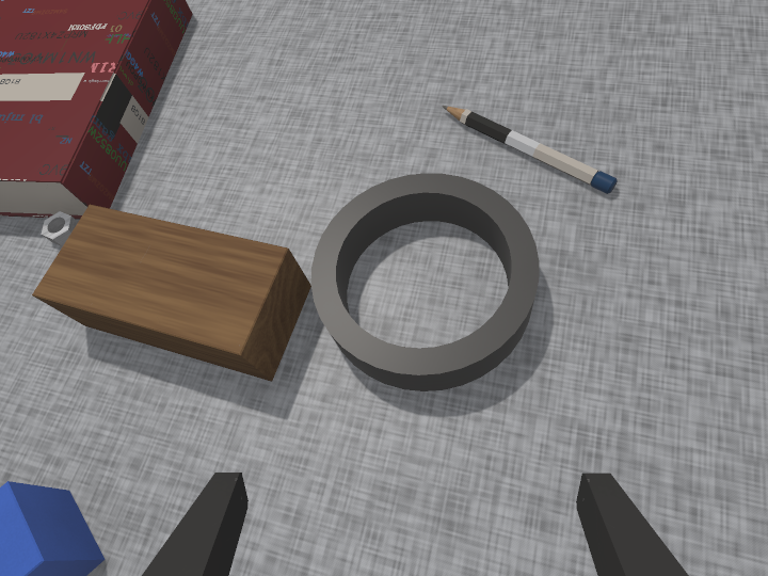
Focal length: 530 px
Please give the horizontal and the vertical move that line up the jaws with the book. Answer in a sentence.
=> The in-plane displacement between the gripper axis and the book amounts to 0.183 m left and 0.055 m up.
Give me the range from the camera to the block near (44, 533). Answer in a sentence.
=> The z-distance from the camera to the block near (44, 533) is 0.198 m.
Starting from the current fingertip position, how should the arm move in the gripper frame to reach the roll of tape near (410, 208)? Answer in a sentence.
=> In gripper coordinates, the offset from the fingertips to the roll of tape is 0.001 m right, 0.014 m up and 0.153 m forward.
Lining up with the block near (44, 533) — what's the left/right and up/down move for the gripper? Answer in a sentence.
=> To aim the arm at the block near (44, 533), jog it 0.134 m left and 0.070 m down.
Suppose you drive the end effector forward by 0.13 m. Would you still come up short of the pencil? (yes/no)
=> Yes.
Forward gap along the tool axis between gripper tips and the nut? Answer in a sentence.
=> The along-axis distance from the fingertips to the nut works out to 0.182 m.
